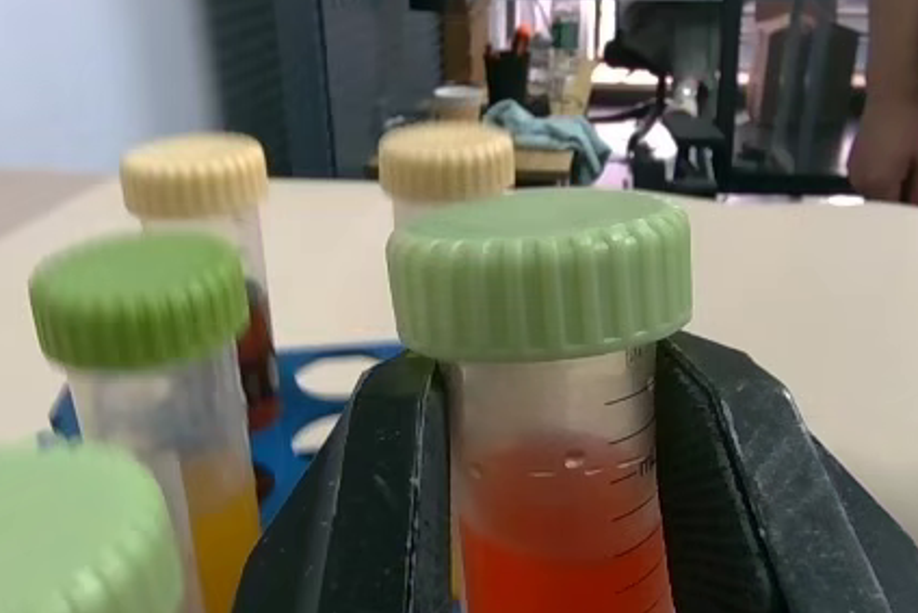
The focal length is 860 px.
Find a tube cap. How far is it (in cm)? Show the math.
Position in the image: (531, 276)
Endpoints: (389, 285), (690, 265)
Apparent span = √((690 - 389)² + (285 - 265)²) = 302 px
True span ≈ 3.0 cm
Depth = focal length × true span / apparent span = 860 × 3.0 / 302 = 8.5 cm
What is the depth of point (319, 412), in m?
0.23
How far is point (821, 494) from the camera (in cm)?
6.5
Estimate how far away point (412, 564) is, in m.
0.06
